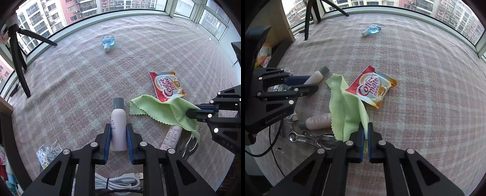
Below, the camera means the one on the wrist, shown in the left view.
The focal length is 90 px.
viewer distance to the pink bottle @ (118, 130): 11.6 cm.
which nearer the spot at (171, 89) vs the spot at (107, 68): The spot at (171, 89).
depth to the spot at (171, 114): 12.5 cm.
